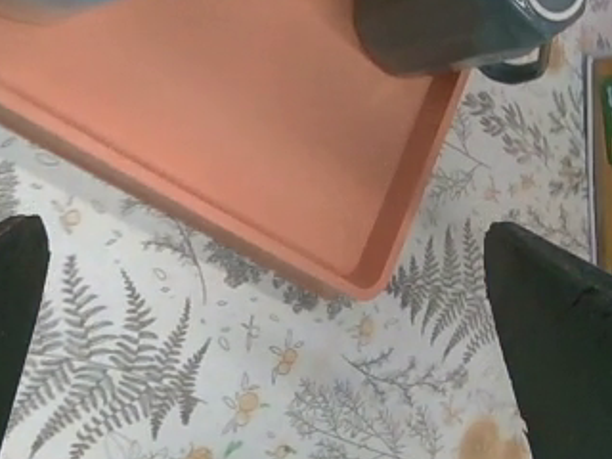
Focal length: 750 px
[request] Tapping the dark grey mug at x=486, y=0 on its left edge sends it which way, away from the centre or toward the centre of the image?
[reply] away from the centre
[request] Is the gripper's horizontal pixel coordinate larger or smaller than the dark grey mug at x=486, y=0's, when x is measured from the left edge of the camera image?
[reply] smaller
